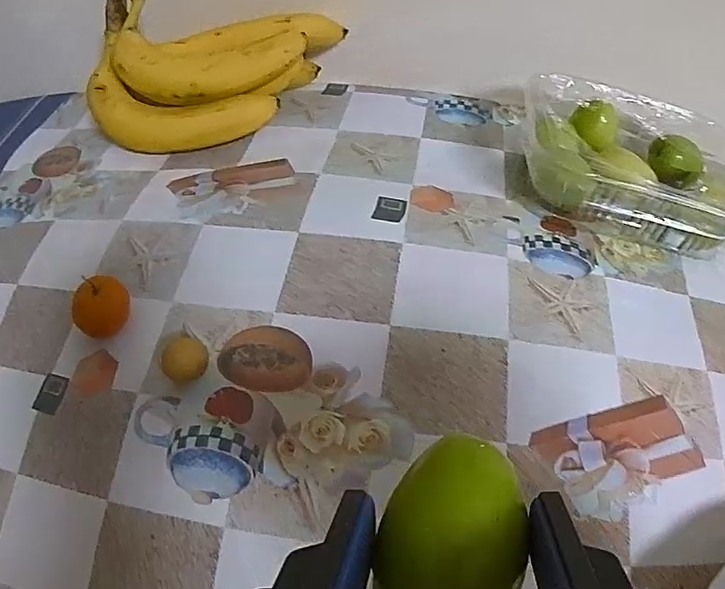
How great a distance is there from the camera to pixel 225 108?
0.383 metres

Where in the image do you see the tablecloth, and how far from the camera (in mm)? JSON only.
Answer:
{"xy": [351, 270], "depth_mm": 318}

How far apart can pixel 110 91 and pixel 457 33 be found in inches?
11.58

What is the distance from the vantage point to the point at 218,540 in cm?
22.2

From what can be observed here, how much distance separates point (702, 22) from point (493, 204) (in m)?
0.263

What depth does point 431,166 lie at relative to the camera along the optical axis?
384 mm

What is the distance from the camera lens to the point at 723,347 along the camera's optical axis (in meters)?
0.285

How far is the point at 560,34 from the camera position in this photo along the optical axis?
388 millimetres

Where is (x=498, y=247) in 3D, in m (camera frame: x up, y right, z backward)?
(0.032, 0.087, -0.330)

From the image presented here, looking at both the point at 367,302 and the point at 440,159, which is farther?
the point at 440,159

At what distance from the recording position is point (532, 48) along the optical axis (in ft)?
1.326

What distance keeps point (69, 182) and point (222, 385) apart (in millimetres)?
252

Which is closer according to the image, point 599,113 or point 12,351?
point 12,351

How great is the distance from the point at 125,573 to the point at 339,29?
0.422 m

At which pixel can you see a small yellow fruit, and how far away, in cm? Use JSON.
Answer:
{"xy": [183, 357], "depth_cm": 26.2}

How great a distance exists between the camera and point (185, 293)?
31.0 centimetres

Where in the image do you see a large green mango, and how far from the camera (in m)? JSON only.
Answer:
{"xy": [450, 546], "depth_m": 0.100}

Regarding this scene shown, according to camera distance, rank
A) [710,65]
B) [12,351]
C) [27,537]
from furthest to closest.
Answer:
[710,65]
[12,351]
[27,537]

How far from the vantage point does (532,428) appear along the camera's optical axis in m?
0.254

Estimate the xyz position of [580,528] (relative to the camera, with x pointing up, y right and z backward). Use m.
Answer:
(-0.113, 0.105, -0.221)
